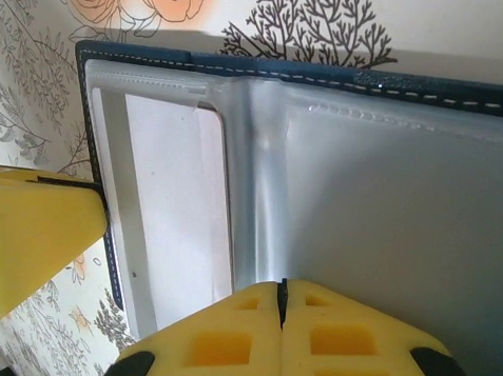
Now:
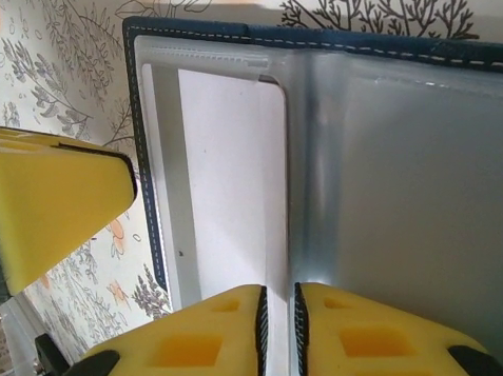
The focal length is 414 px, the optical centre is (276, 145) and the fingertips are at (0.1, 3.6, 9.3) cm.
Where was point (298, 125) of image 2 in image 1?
[239, 149]
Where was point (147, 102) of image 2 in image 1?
[98, 126]
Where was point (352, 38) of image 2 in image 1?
[285, 67]
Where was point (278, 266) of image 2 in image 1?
[225, 284]
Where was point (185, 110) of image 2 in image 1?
[133, 134]
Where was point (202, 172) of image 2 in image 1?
[151, 194]
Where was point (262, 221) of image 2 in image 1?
[211, 240]
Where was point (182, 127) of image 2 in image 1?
[131, 151]
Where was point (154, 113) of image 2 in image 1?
[105, 136]
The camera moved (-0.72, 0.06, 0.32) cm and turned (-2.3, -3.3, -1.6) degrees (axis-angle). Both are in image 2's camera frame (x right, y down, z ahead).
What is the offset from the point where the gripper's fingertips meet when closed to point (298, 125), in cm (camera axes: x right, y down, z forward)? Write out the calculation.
Match in image 1: (239, 149)
Lens distortion: small
Corrected for the turn = (239, 149) rotated by (2.3, 3.3, 1.6) degrees = (263, 132)
Parallax in x = 263 - 298 = -35 px
Pixels from centre = 263 - 276 = -13 px
Depth = (focal length * move right - pixels from centre * move ahead) / parallax = (414 * (-0.72) - (-13) * 0.32) / (-35) = (-298.08 - (-4.16)) / (-35) = -293.92 / (-35) = 8.4 cm
Right of the camera = (x - centre x) * depth / focal length = (298 - 276) * 8.4 / 414 = 0.4 cm
Down from the camera = (y - centre y) * depth / focal length = (125 - 145) * 8.4 / 414 = -0.4 cm
From the fingertips = (right, down, depth) - fingertips = (0.4, -0.4, 8.4) - (0.1, 3.6, 9.3) = (0.3, -4.0, -0.9) cm
Between the fingers? no
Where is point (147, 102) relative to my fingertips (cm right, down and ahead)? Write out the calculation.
Match in image 1: (98, 126)
Lens distortion: small
Corrected for the turn = (98, 126) rotated by (2.3, 3.3, 1.6) degrees = (126, 105)
Parallax in x = 126 - 147 = -21 px
Pixels from centre = 126 - 276 = -150 px
Depth = (focal length * move right - pixels from centre * move ahead) / parallax = (414 * (-0.72) - (-150) * 0.32) / (-21) = (-298.08 - (-48)) / (-21) = -250.08 / (-21) = 11.9 cm
Right of the camera = (x - centre x) * depth / focal length = (147 - 276) * 11.9 / 414 = -3.7 cm
Down from the camera = (y - centre y) * depth / focal length = (102 - 145) * 11.9 / 414 = -1.2 cm
From the fingertips = (right, down, depth) - fingertips = (-3.7, -1.2, 11.9) - (0.1, 3.6, 9.3) = (-3.8, -4.8, 2.6) cm
Between the fingers? no
